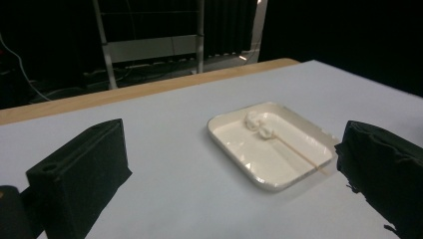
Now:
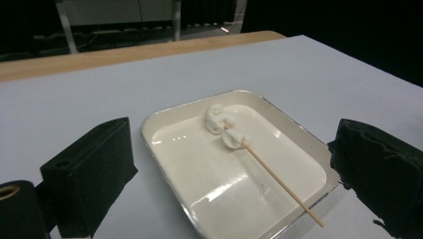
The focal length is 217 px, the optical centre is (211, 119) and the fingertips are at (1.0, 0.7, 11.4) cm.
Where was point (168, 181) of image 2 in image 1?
[229, 154]
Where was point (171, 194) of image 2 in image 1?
[229, 162]
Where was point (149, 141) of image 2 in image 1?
[211, 134]
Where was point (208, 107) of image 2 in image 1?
[246, 113]
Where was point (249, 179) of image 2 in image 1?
[279, 155]
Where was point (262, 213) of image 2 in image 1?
[288, 172]
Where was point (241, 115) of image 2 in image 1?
[270, 118]
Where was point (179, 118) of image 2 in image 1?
[228, 121]
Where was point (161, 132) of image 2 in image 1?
[217, 130]
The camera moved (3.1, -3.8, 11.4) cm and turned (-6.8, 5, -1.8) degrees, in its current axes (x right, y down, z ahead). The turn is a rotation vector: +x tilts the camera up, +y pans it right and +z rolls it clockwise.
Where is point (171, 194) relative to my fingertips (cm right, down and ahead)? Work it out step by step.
Same point in image 1: (229, 162)
Lens distortion: small
With the camera's turn undone = (229, 162) rotated by (6.8, -5, 1.8) degrees = (209, 136)
Parallax in y = 136 − 194 = -58 px
Pixels from centre = 136 − 119 = 17 px
Depth = (focal length × move down − pixels from centre × move ahead) ÷ parallax = (217 × (-3.8) − 17 × 11.4) ÷ (-58) = (-824.6 − 193.8) ÷ (-58) = -1018.4 ÷ (-58) = 17.6 cm
Right of the camera = (x − centre x) × depth ÷ focal length = (171 − 211) × 17.6 ÷ 217 = -3.2 cm
Down from the camera = (y − centre y) × depth ÷ focal length = (194 − 119) × 17.6 ÷ 217 = 6.1 cm
Offset = (right, down, depth) − fingertips = (-3.2, 6.1, 17.6) − (1.0, 0.7, 11.4) = (-4.2, 5.4, 6.2) cm
If I closed now, would that point be between the fingertips? no
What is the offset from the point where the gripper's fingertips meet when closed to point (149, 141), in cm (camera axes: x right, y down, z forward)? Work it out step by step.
Same point in image 1: (211, 134)
Lens distortion: small
With the camera's turn undone = (211, 134) rotated by (6.8, -5, 1.8) degrees = (192, 108)
Parallax in x = 192 − 149 = 43 px
Pixels from centre = 192 − 211 = -19 px
Depth = (focal length × move right − pixels from centre × move ahead) ÷ parallax = (217 × 3.1 − (-19) × 11.4) ÷ 43 = (672.7 − (-216.6)) ÷ 43 = 889.3 ÷ 43 = 20.7 cm
Right of the camera = (x − centre x) × depth ÷ focal length = (149 − 211) × 20.7 ÷ 217 = -5.9 cm
Down from the camera = (y − centre y) × depth ÷ focal length = (141 − 119) × 20.7 ÷ 217 = 2.1 cm
Offset = (right, down, depth) − fingertips = (-5.9, 2.1, 20.7) − (1.0, 0.7, 11.4) = (-6.9, 1.4, 9.3) cm
If I closed now, would that point be between the fingertips? no
